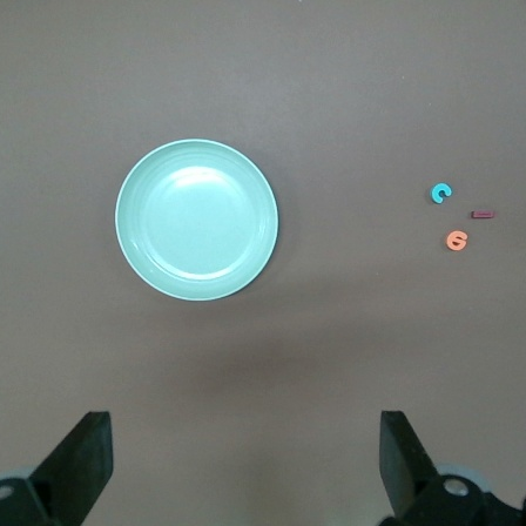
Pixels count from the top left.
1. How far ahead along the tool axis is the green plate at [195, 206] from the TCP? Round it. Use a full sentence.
The green plate at [195, 206] lies ahead of the gripper tips, along the gripper axis, by 0.41 meters.
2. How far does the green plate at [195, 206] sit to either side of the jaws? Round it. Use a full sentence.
To line the gripper up with the green plate at [195, 206], it needs to move 0.09 meters to the left.
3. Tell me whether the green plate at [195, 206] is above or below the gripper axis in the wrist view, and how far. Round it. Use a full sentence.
For the arm to point straight at the green plate at [195, 206], its up/down shift in the gripper's own frame is 0.08 meters up.
